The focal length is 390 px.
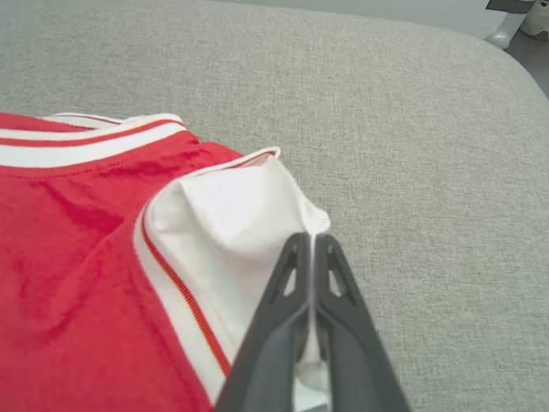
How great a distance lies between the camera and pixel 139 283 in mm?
165

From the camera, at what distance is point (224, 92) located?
0.840 ft

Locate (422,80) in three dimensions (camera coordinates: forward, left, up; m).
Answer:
(0.293, -0.113, 0.096)

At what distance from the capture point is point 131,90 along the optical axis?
0.25 meters

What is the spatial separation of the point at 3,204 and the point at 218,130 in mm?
114

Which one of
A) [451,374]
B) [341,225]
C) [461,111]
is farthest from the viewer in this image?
[461,111]

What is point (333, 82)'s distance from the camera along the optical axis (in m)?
0.28

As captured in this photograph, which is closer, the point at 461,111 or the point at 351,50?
the point at 461,111

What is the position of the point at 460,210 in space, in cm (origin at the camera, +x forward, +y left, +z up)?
(22.5, -11.0, -0.3)

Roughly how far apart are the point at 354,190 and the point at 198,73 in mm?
133

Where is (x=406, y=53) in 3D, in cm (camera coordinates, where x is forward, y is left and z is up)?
(31.2, -10.8, 12.4)

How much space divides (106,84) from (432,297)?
22.9cm

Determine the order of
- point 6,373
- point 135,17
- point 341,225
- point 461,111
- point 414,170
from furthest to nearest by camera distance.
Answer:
point 135,17
point 461,111
point 414,170
point 341,225
point 6,373

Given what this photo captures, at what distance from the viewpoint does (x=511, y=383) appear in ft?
0.58

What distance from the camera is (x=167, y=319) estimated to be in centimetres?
15.0

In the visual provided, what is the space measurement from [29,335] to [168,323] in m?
0.05

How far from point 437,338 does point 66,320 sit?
0.16 m

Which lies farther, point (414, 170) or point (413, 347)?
point (414, 170)

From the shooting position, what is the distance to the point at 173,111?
0.791 ft

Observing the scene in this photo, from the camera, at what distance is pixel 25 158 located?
0.18 m

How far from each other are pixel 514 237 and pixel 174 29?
27.5 centimetres

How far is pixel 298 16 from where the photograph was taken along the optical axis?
1.091ft

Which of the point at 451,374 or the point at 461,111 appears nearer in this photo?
the point at 451,374
